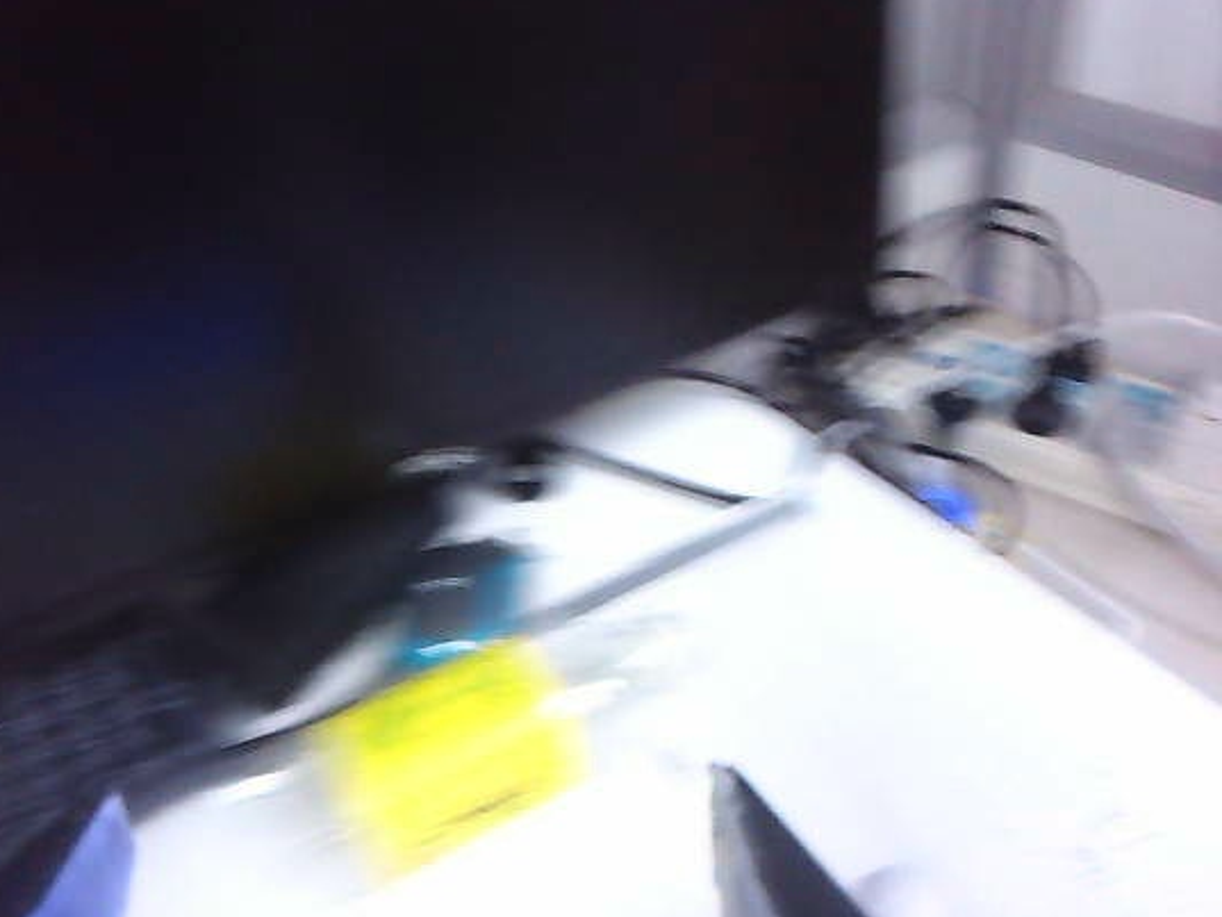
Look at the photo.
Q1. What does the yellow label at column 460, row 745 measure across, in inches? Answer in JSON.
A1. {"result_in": 3.3}

